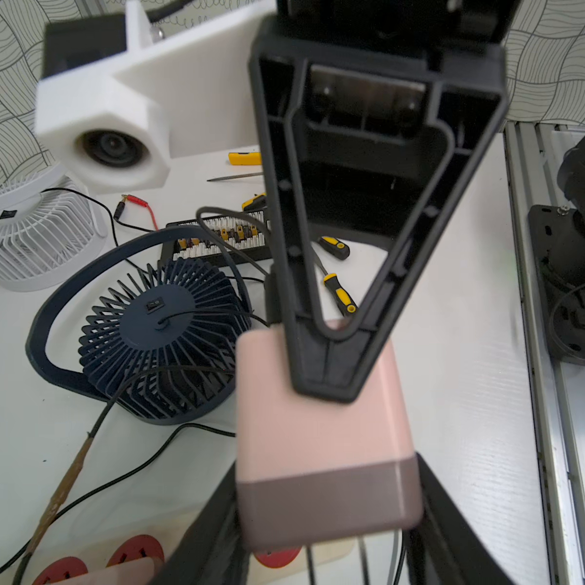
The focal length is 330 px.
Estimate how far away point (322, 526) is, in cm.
7.2
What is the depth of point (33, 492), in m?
0.26
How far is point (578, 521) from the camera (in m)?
0.23
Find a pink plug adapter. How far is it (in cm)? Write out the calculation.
Position in the image: (327, 476)
Endpoints: (237, 443), (406, 416)
Apparent span = sqrt((406 - 237)**2 + (443 - 416)**2) = 171 px
Actual span ~ 4.1 cm
Depth = focal length * actual span / apparent span = 330 * 4.1 / 171 = 7.9 cm
